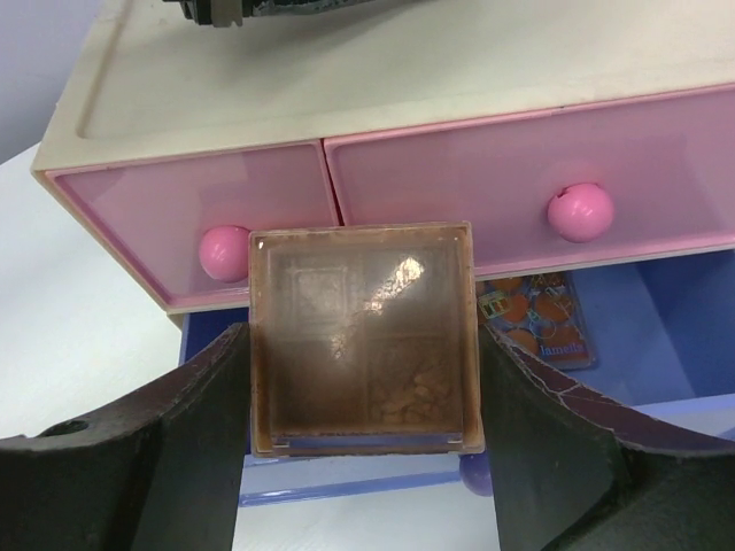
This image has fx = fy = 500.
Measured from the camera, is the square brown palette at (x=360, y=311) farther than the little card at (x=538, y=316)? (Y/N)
N.
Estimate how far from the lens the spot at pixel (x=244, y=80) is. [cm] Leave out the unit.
14.6
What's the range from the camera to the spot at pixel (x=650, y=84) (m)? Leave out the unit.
0.124
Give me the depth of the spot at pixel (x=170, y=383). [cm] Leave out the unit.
9.7
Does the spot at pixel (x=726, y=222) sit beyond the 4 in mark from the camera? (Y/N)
Y.
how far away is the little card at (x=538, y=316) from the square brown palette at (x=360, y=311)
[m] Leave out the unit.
0.142
